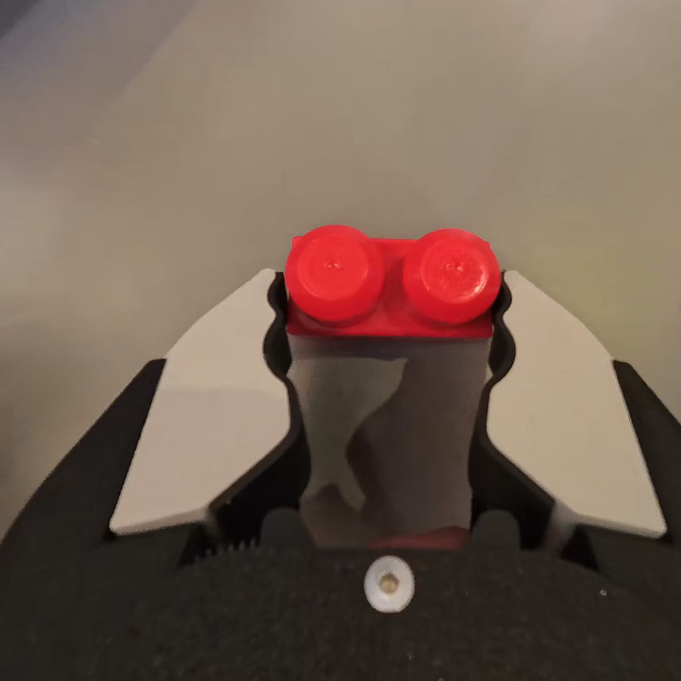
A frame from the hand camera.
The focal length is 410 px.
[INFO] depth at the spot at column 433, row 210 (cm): 15.7
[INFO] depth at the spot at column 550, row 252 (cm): 14.9
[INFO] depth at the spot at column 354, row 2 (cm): 17.1
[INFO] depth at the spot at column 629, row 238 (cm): 14.5
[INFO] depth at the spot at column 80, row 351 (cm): 16.8
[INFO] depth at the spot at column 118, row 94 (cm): 17.9
